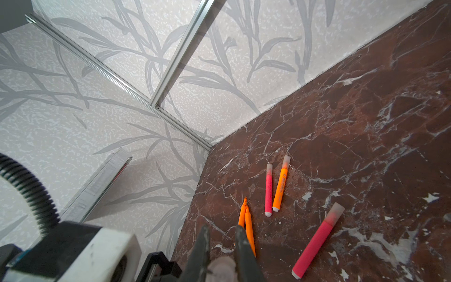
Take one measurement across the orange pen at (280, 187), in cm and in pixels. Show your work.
Real span ≈ 13.3 cm
Edges: (275, 211), (287, 155)
Apparent span = sqrt((287 - 275)^2 + (211 - 155)^2) = 57 px
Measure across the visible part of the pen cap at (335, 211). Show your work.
Real span ≈ 3.5 cm
Edges: (328, 223), (340, 204)
Apparent span = sqrt((340 - 328)^2 + (223 - 204)^2) = 22 px
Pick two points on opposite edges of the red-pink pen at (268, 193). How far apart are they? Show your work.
Real span ≈ 13.2 cm
Edges: (268, 216), (270, 163)
Apparent span = sqrt((270 - 268)^2 + (216 - 163)^2) = 53 px
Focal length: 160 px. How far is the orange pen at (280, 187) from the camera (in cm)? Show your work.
Distance from the camera = focal length * real span / apparent span = 160 * 13.3 / 57 = 37.3 cm
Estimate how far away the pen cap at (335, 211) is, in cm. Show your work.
Distance from the camera = focal length * real span / apparent span = 160 * 3.5 / 22 = 25.5 cm
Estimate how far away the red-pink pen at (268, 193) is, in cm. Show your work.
Distance from the camera = focal length * real span / apparent span = 160 * 13.2 / 53 = 39.8 cm
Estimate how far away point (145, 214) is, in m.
0.673
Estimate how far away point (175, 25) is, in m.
0.553
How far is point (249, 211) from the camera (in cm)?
42.5
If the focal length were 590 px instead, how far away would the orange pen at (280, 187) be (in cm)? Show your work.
Distance from the camera = focal length * real span / apparent span = 590 * 13.3 / 57 = 137.7 cm
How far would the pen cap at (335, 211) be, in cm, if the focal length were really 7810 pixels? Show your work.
Distance from the camera = focal length * real span / apparent span = 7810 * 3.5 / 22 = 1242.5 cm
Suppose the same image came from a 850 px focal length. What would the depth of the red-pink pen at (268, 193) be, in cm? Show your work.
Distance from the camera = focal length * real span / apparent span = 850 * 13.2 / 53 = 211.7 cm
